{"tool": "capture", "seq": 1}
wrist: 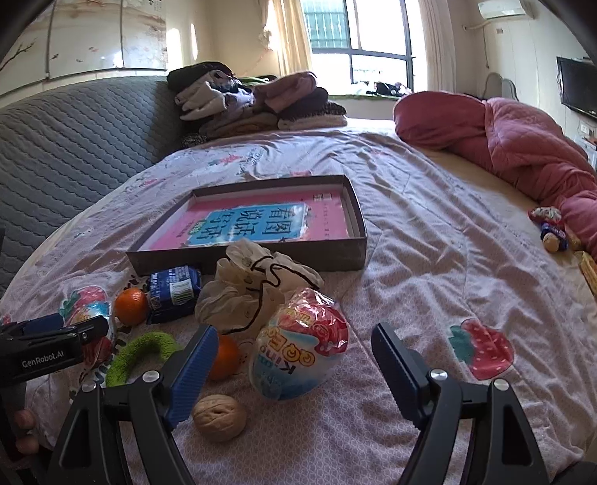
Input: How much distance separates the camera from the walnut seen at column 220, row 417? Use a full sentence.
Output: From the viewpoint of this photo, the walnut seen at column 220, row 417 is 4.2 in away.
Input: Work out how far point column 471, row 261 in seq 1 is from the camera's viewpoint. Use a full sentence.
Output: Point column 471, row 261 in seq 1 sits 9.0 in from the camera.
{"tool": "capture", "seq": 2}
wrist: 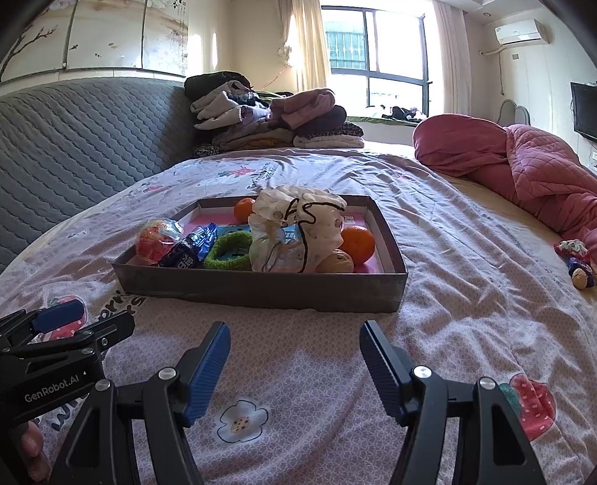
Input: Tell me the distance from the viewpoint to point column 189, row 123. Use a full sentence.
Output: The distance from the camera to point column 189, row 123 is 48.8 in.
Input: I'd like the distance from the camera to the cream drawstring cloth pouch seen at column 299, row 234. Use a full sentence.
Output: The cream drawstring cloth pouch seen at column 299, row 234 sits 7.4 in from the camera.
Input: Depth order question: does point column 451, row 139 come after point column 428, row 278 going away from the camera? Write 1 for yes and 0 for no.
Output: 1
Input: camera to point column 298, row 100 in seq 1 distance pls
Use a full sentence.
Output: By my estimate, point column 298, row 100 in seq 1 is 45.0 in from the camera.
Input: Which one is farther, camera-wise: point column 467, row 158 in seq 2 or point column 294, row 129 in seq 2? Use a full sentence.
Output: Of point column 467, row 158 in seq 2 and point column 294, row 129 in seq 2, the one with the larger depth is point column 294, row 129 in seq 2.
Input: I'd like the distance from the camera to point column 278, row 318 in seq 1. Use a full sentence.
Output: Along the camera's viewing axis, point column 278, row 318 in seq 1 is 5.3 in out.
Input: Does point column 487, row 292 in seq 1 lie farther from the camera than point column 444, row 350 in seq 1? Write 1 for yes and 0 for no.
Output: 1
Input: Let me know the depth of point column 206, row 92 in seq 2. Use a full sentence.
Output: By my estimate, point column 206, row 92 in seq 2 is 48.3 in from the camera.
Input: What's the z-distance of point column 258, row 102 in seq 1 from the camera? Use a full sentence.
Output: Looking through the camera, point column 258, row 102 in seq 1 is about 49.3 in away.
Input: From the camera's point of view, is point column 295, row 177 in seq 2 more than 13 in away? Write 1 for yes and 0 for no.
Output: 1
